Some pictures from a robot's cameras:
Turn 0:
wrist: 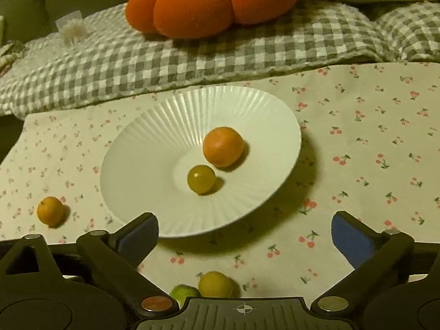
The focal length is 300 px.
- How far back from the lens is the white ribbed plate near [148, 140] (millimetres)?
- Roughly 342 millimeters from the viewpoint.
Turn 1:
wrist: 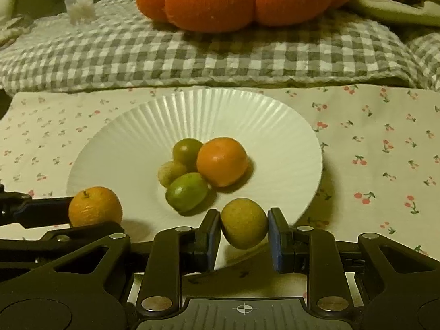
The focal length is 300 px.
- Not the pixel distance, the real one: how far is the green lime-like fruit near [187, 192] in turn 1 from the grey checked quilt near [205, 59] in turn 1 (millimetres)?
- Just about 228 millimeters.
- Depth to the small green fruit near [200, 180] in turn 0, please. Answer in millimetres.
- Estimated at 278 millimeters.
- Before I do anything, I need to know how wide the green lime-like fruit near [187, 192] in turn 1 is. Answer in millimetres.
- Somewhere near 33 millimeters.
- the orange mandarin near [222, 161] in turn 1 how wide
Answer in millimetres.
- About 42 millimeters across.
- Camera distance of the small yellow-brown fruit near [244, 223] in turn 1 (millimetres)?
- About 128 millimeters from the camera.
